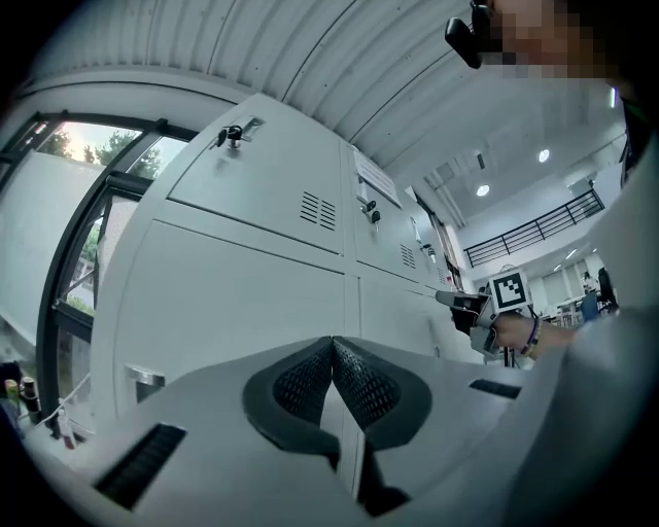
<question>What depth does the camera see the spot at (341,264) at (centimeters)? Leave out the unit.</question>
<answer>25.1</answer>
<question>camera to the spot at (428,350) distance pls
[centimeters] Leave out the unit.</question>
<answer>33.5</answer>
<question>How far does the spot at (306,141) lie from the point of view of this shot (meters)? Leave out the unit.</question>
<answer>0.319</answer>
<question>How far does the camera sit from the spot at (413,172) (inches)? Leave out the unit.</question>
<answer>52.3</answer>
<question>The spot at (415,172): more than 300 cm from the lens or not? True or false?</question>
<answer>false</answer>
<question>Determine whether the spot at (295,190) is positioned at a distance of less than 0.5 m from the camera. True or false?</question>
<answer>true</answer>
